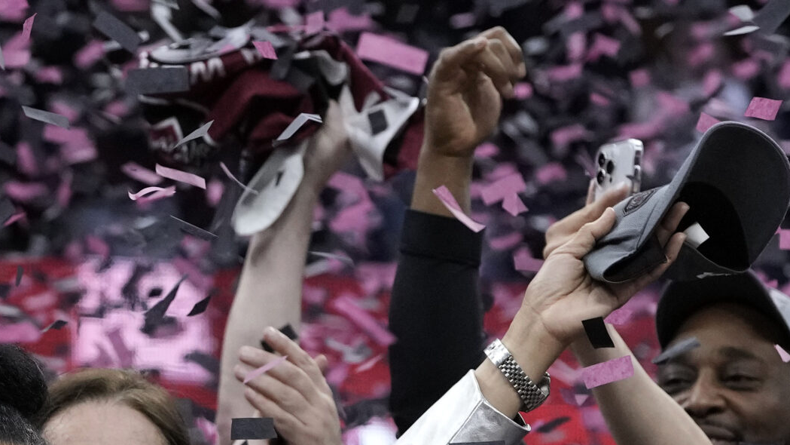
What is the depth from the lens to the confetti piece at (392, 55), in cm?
986.7
